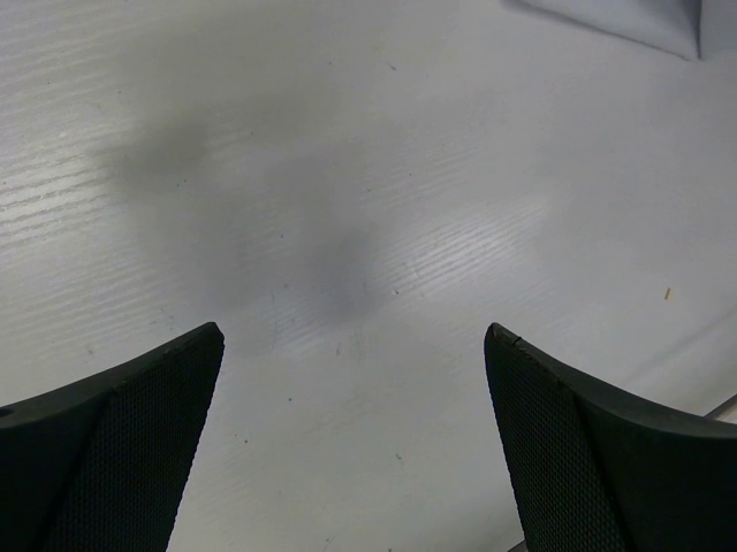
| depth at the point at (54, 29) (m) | 0.18 |
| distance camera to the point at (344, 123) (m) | 0.23 |
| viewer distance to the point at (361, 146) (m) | 0.24 |
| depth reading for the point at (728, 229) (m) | 0.39 |
